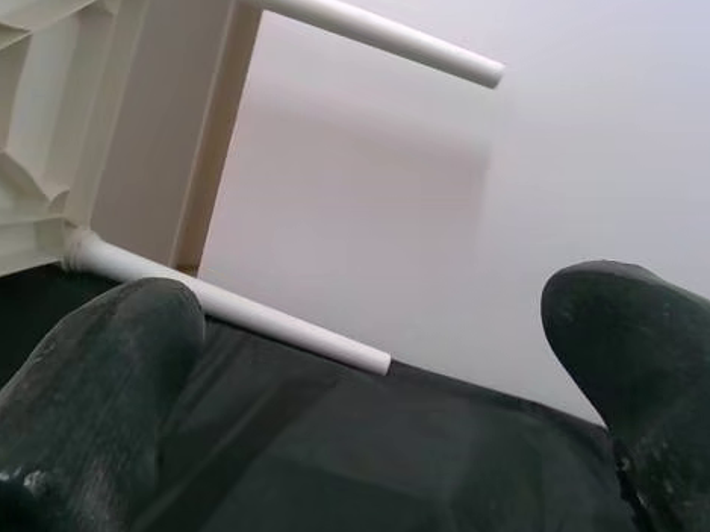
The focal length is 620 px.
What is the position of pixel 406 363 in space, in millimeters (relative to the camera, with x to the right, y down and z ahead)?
(60, 116, 758)

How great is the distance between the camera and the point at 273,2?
20.52 inches

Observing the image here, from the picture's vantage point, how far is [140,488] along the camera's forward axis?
0.072 meters

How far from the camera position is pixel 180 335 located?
90mm

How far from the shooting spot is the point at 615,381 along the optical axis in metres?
0.086

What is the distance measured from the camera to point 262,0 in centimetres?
52.0

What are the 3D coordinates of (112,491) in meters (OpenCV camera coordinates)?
(-0.026, 0.024, 0.066)

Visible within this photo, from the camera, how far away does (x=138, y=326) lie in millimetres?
80

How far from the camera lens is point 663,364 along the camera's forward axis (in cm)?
7.7

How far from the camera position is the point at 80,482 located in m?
0.061

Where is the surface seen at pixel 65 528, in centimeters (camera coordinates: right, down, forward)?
(-2.8, 2.5, 5.9)

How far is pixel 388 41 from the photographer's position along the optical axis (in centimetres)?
56.2
